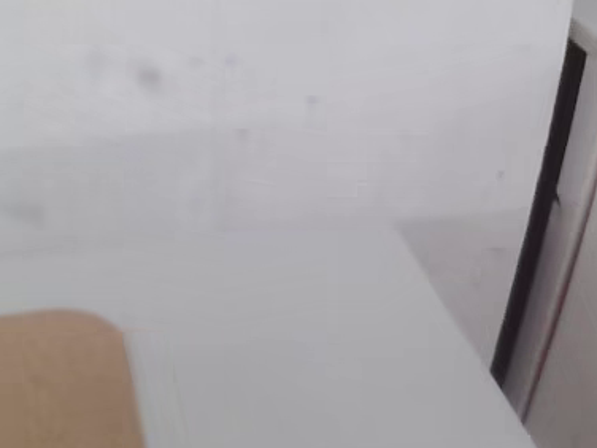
<question>Of the spot at pixel (277, 374) and the spot at pixel (157, 146), which has the smaller depth?</question>
<answer>the spot at pixel (277, 374)</answer>
<question>Distance of the spot at pixel (569, 196) from the lens (cm)?</question>
<answer>95.3 cm</answer>
<question>closer one? the spot at pixel (94, 166) / the spot at pixel (581, 239)</question>
<answer>the spot at pixel (94, 166)</answer>
